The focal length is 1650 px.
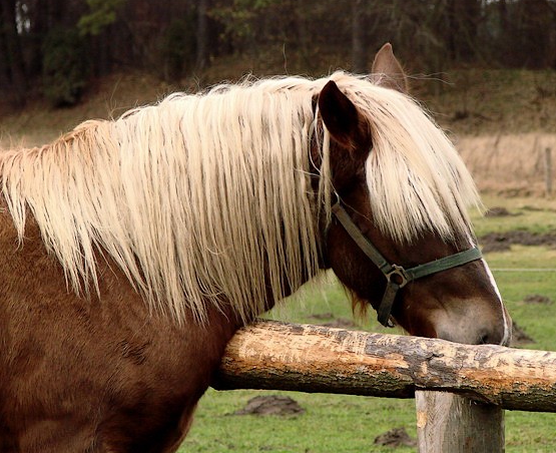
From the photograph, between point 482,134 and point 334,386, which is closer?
point 334,386

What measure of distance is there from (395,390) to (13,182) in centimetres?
151

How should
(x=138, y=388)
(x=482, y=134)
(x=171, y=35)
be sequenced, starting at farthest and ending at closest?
(x=171, y=35) → (x=482, y=134) → (x=138, y=388)

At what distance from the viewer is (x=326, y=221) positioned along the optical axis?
5.88 metres

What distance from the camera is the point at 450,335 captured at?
560 cm

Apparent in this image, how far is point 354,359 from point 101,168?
3.65ft

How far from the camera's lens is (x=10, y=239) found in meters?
5.50

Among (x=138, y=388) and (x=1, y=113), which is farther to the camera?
(x=1, y=113)

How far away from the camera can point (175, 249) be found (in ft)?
18.9

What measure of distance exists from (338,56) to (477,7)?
529 centimetres

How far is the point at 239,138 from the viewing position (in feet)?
19.3

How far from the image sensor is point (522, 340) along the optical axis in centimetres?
1695

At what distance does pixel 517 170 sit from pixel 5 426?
135 ft

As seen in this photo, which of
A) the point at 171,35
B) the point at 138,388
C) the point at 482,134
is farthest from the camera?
the point at 171,35

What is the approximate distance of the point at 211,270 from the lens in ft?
19.0

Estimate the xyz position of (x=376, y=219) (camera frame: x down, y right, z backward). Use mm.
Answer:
(-22, 336, -5660)

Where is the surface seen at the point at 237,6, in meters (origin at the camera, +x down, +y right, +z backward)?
(-8.16, -1.49, -61.35)

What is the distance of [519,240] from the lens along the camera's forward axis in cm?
3134

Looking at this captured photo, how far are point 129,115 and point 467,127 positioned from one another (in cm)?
4879

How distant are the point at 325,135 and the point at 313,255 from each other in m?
0.47

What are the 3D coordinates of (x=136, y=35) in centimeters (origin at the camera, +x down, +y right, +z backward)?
(-802, -594, -6947)

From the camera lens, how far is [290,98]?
6.01 metres

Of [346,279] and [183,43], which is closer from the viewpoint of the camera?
[346,279]
